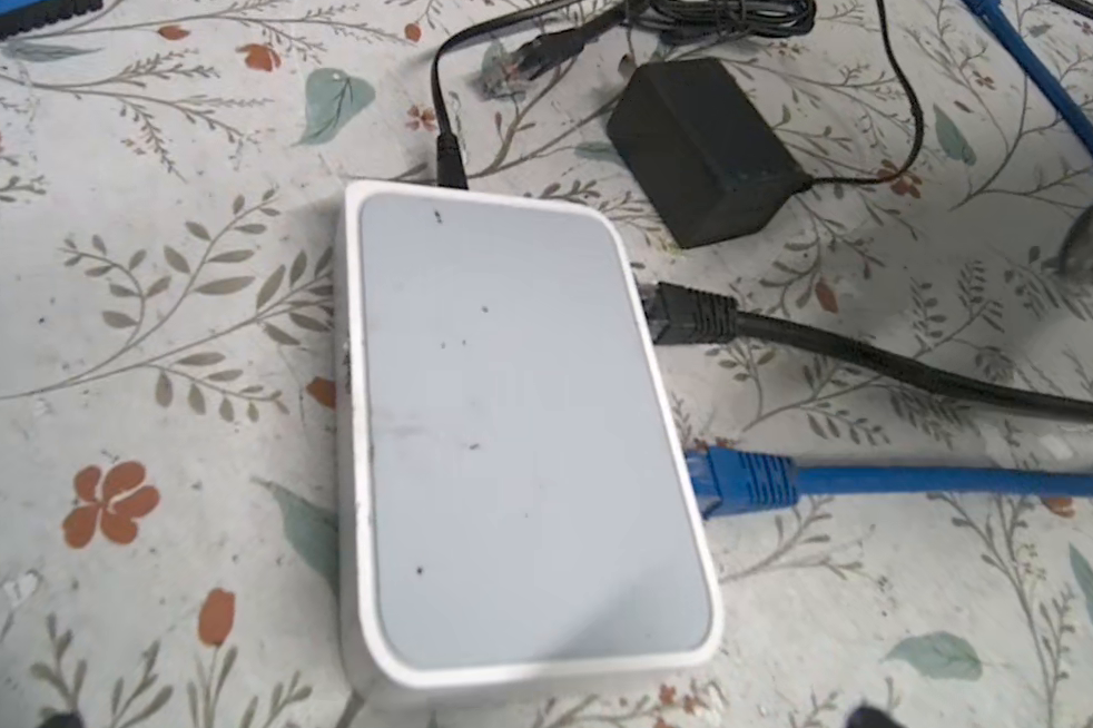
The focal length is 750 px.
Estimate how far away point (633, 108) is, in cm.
23.2
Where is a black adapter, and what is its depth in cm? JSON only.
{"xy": [702, 151], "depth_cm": 21.3}
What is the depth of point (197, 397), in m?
0.160
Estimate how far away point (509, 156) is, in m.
0.227
